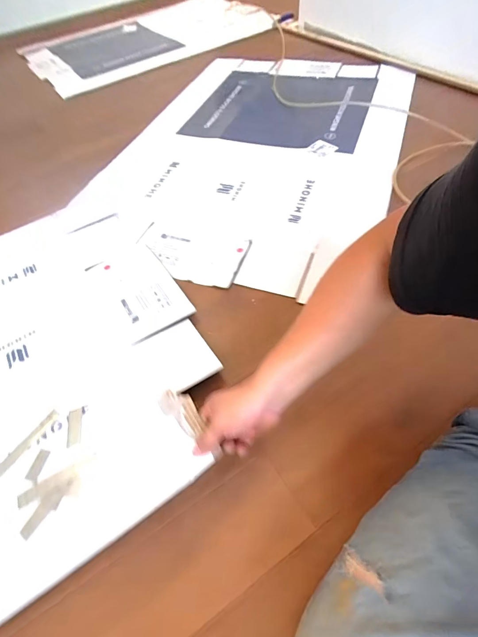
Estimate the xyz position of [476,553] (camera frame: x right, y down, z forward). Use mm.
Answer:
(221, 219, 322)

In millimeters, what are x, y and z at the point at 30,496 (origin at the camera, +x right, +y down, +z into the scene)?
(-303, 259, 504)

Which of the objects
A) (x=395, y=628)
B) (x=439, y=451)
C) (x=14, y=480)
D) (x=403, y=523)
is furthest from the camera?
(x=14, y=480)

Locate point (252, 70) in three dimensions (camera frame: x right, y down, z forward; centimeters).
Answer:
(5.5, -104.4, 145.7)

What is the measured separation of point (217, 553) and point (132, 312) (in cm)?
44.0

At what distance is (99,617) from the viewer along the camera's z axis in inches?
17.32

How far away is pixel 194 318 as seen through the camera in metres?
0.683

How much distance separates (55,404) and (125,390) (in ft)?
0.415

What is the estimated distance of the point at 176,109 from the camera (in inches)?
49.73

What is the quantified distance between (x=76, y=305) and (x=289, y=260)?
1.567 ft

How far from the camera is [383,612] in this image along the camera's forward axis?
12.09 inches

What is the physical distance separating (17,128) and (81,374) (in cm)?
116.8

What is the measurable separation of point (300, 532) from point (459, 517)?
21.0cm

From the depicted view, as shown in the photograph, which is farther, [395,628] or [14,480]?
[14,480]

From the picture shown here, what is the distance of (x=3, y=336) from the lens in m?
0.706

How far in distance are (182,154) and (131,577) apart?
107.1 centimetres

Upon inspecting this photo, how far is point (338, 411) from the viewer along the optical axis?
0.570 metres

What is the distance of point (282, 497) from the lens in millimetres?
501

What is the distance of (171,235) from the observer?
2.794 ft

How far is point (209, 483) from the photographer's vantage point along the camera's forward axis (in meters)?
0.515

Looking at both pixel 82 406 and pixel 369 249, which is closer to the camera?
pixel 369 249

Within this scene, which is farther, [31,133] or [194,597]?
[31,133]

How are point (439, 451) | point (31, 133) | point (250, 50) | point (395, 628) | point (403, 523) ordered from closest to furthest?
point (395, 628) < point (403, 523) < point (439, 451) < point (31, 133) < point (250, 50)
